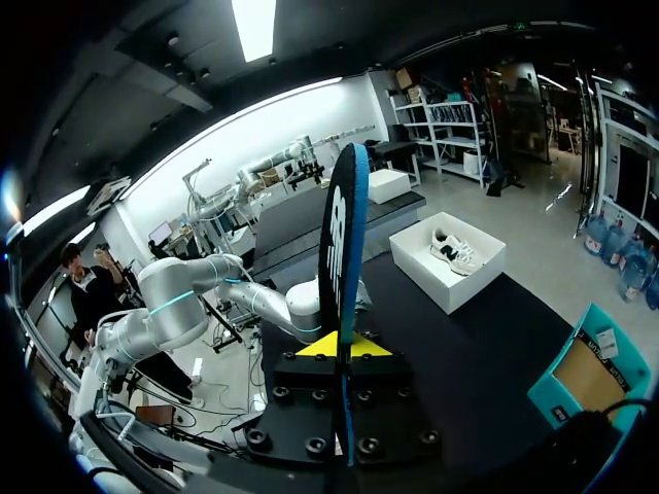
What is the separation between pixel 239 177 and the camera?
1.272 meters

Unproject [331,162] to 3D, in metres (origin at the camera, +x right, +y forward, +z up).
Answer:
(-0.287, 4.204, 1.893)

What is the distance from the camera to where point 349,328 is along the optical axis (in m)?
0.097

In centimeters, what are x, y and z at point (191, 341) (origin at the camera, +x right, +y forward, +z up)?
(-31.3, 33.1, -17.9)

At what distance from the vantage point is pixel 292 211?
80.05 inches

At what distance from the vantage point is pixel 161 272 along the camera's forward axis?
0.991 ft

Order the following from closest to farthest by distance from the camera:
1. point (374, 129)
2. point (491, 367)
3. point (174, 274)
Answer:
point (174, 274)
point (491, 367)
point (374, 129)

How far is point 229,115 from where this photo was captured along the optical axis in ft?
10.663

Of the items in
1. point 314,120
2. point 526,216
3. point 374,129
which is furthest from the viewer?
point 374,129

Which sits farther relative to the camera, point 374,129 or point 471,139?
point 374,129

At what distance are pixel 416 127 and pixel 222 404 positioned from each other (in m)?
5.639

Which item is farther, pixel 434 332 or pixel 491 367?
pixel 434 332

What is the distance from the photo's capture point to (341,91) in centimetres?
386.5

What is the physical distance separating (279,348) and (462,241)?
85.5 centimetres

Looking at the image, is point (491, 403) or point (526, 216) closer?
point (491, 403)

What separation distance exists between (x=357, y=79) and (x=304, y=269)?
15.827 ft

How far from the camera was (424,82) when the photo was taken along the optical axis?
106.87 inches

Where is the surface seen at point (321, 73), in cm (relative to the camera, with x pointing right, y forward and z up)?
(-49.9, 346.0, 388.8)

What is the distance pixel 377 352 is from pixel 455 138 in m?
4.466

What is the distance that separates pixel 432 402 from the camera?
44.0 cm

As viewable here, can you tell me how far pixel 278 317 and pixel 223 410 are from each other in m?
1.592

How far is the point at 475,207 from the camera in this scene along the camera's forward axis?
252.5 centimetres

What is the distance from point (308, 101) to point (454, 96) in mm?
2996
